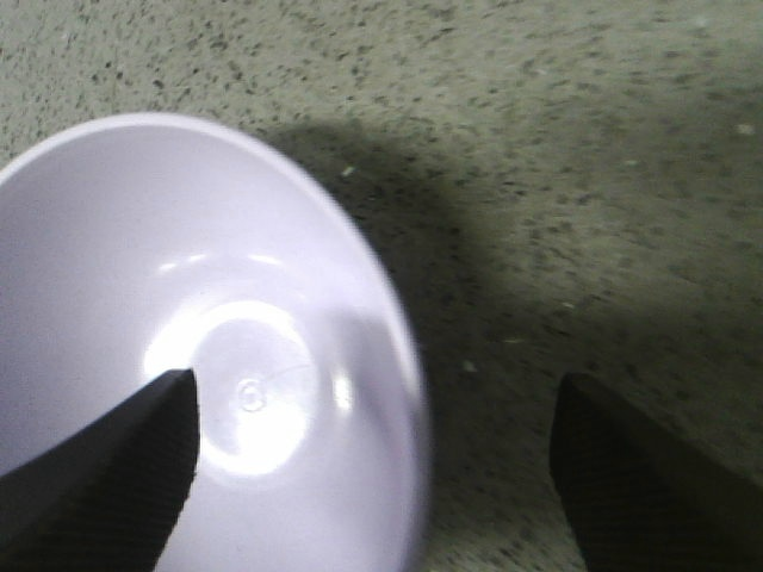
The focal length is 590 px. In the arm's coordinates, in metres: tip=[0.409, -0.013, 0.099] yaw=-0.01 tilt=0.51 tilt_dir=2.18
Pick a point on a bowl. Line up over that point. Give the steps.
Bowl: pixel (168, 243)
Spot straight below the gripper: (387, 413)
Gap right in the image ~ -0.065 m
Gap up in the image ~ 0.037 m
Image right, in the arm's axes = (cos(yaw), sin(yaw)) = (cos(-0.01), sin(-0.01)) = (1.000, -0.010)
Image up, in the arm's axes = (-sin(yaw), cos(yaw)) = (0.010, 1.000)
Move = gap right * image right + gap up * image up = -0.065 * (1.000, -0.010) + 0.037 * (0.010, 1.000) = (-0.065, 0.038) m
Target = tip + move = (0.409, -0.013) + (-0.065, 0.038) = (0.344, 0.025) m
Length of the move = sqrt((-0.065)**2 + 0.038**2) = 0.075 m
Lined up already (within 0.02 m)? 0.075 >= 0.02, so no
